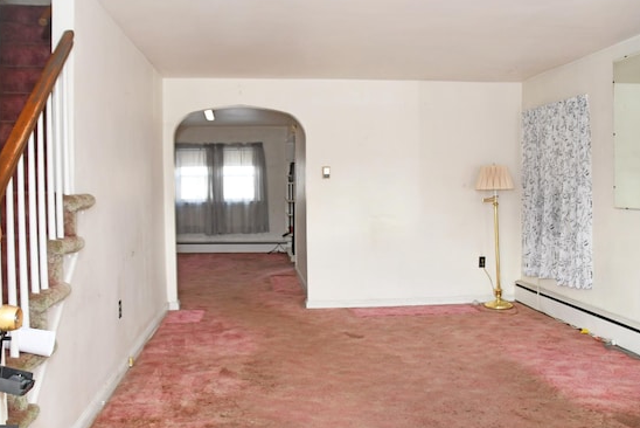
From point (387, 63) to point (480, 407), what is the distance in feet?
9.58

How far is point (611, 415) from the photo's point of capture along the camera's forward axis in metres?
2.85

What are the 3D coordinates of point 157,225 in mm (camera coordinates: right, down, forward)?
(-1521, 103, 4820)

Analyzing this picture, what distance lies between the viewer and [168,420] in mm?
2772

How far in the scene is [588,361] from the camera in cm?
370

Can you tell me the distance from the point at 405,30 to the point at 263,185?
6695 millimetres

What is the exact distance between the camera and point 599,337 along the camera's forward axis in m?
4.22

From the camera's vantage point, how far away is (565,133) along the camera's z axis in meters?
4.65

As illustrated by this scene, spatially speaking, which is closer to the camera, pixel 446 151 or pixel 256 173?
pixel 446 151

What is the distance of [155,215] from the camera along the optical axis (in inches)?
187

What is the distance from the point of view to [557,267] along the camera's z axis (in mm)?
4783

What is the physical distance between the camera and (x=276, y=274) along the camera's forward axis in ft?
24.8

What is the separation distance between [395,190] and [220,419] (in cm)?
324

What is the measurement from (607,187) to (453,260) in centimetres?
177

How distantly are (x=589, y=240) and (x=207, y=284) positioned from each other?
449 centimetres

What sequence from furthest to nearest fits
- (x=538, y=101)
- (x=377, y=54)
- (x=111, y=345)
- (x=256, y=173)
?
1. (x=256, y=173)
2. (x=538, y=101)
3. (x=377, y=54)
4. (x=111, y=345)

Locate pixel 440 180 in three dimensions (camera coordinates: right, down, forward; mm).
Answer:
(1274, -353, 5487)

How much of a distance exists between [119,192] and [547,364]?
3.15 meters

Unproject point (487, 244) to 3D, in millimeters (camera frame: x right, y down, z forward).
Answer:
(1789, 329, 5578)

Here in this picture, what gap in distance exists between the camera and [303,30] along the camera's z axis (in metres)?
3.55

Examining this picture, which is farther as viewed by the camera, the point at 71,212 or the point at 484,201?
the point at 484,201

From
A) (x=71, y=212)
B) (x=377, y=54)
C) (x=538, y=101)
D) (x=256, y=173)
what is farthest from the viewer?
(x=256, y=173)

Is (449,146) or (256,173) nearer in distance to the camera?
(449,146)
